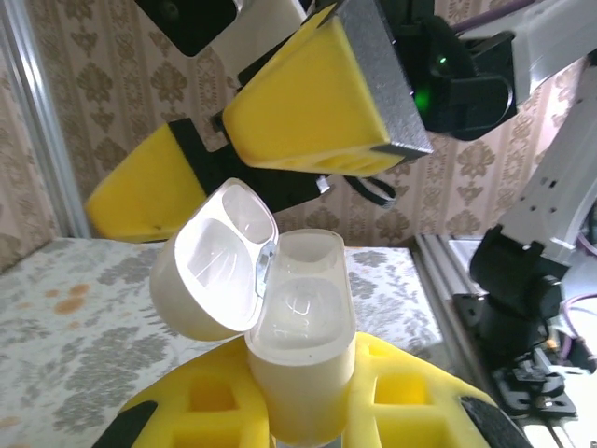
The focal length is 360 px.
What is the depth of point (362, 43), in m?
0.093
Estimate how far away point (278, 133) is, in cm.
8.8
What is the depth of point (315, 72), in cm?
8.6
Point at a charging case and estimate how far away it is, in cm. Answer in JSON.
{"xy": [298, 317], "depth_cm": 6.9}
